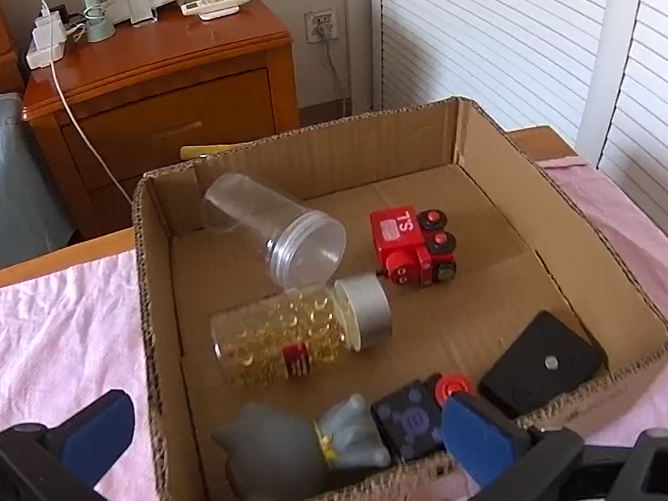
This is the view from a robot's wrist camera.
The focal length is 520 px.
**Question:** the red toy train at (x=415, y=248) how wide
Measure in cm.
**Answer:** around 4.9cm

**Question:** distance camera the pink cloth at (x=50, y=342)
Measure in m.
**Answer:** around 0.338m

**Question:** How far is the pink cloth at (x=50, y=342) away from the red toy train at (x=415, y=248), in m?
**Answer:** around 0.257m

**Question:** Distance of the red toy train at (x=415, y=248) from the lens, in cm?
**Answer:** around 30.7cm

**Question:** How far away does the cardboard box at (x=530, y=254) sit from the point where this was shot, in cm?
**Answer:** around 31.7cm

